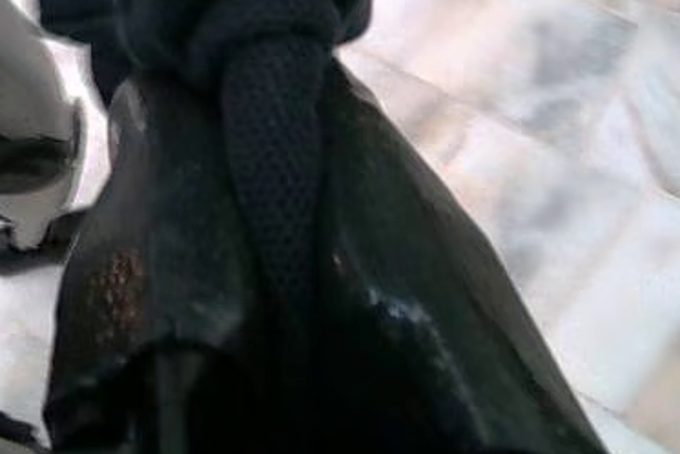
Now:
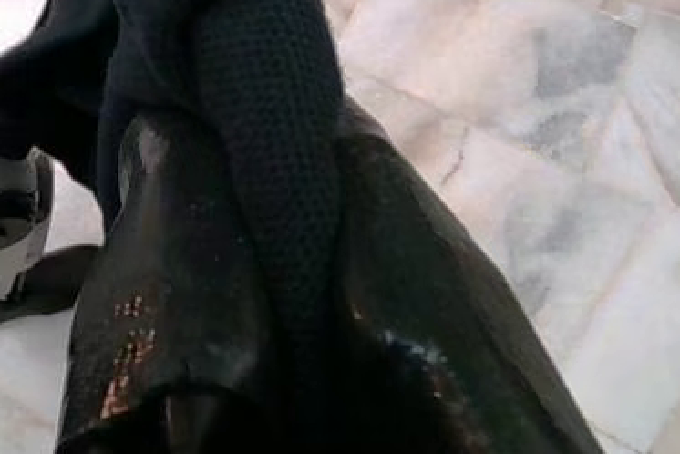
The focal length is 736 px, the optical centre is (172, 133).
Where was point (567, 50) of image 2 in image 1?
[569, 42]
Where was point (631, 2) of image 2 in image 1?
[633, 0]
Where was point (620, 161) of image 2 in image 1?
[613, 147]
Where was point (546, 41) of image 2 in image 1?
[548, 33]
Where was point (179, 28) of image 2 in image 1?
on the gripper
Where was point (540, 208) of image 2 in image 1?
[534, 188]
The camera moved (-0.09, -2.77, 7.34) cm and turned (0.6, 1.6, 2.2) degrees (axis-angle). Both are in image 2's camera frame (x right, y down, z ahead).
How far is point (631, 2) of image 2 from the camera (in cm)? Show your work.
Match in image 1: (633, 0)
Lens distortion: small
With the camera's turn undone = (633, 0) rotated by (-0.6, -1.6, -2.2) degrees = (599, -7)
Parallax in x = 599 − 631 = -32 px
Pixels from centre = 599 − 172 = 427 px
Depth = (focal length × move right − pixels from centre × move ahead) ÷ parallax = (736 × (-0.09) − 427 × 7.34) ÷ (-32) = (-66.24 − 3134.18) ÷ (-32) = -3200.42 ÷ (-32) = 100.0 cm
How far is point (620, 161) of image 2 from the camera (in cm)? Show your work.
Match in image 1: (613, 147)
Lens distortion: small
With the camera's turn undone = (613, 147) rotated by (-0.6, -1.6, -2.2) degrees = (586, 138)
Parallax in x = 586 − 620 = -34 px
Pixels from centre = 586 − 172 = 414 px
Depth = (focal length × move right − pixels from centre × move ahead) ÷ parallax = (736 × (-0.09) − 414 × 7.34) ÷ (-34) = (-66.24 − 3038.76) ÷ (-34) = -3105 ÷ (-34) = 91.3 cm
